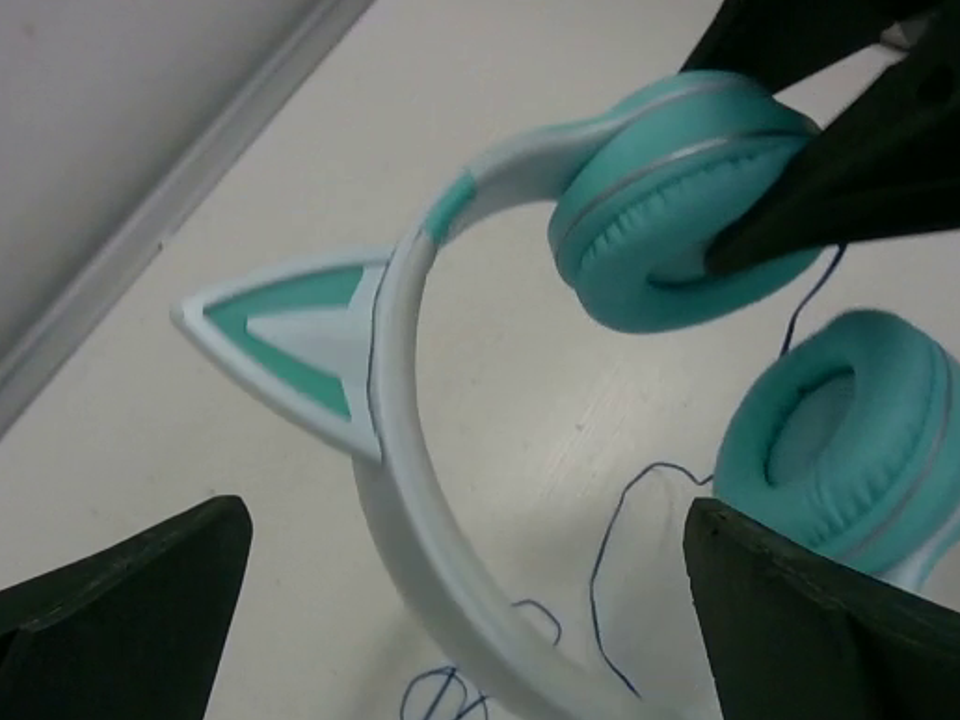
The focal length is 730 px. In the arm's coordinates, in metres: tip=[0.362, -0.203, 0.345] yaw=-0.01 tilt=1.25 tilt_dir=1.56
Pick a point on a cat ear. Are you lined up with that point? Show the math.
Cat ear: at (291, 339)
Spot straight below the gripper: (462, 512)
Error right in the picture ≈ -0.036 m
Error up in the picture ≈ 0.035 m
Picture right, in the arm's axes = (cos(yaw), sin(yaw)) = (cos(-0.01), sin(-0.01)) = (1.000, -0.010)
Picture up, in the arm's axes = (-sin(yaw), cos(yaw)) = (0.010, 1.000)
Move = error right · picture right + error up · picture up = -0.036 · (1.000, -0.010) + 0.035 · (0.010, 1.000) = (-0.036, 0.035) m
New position = tip + move = (0.362, -0.203) + (-0.036, 0.035) = (0.326, -0.168) m
Length of the move = √((-0.036)² + 0.035²) = 0.050 m
Lined up (within 0.02 m)? 0.050 ≥ 0.02, so no
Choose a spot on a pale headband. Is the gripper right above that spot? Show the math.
Pale headband: at (430, 572)
Spot straight below the gripper: (462, 512)
Error right in the picture ≈ -0.007 m
Error up in the picture ≈ -0.012 m
Picture right, in the arm's axes = (cos(yaw), sin(yaw)) = (cos(-0.01), sin(-0.01)) = (1.000, -0.010)
Picture up, in the arm's axes = (-sin(yaw), cos(yaw)) = (0.010, 1.000)
Move = error right · picture right + error up · picture up = -0.007 · (1.000, -0.010) + (-0.012) · (0.010, 1.000) = (-0.007, -0.012) m
New position = tip + move = (0.362, -0.203) + (-0.007, -0.012) = (0.355, -0.215) m
Length of the move = √((-0.007)² + (-0.012)²) = 0.014 m
Lined up (within 0.02 m)? 0.014 < 0.02, so yes
